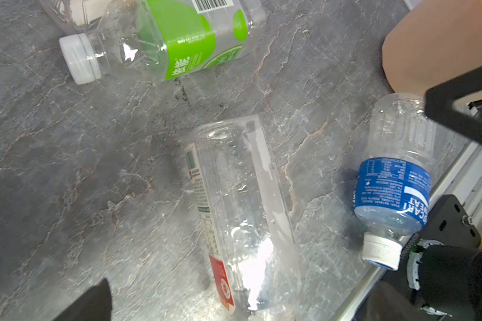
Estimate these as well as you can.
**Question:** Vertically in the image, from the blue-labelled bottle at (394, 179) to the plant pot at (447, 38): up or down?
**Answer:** up

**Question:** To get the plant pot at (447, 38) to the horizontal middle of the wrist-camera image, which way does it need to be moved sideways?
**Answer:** left

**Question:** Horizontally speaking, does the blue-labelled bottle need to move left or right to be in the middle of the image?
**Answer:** left

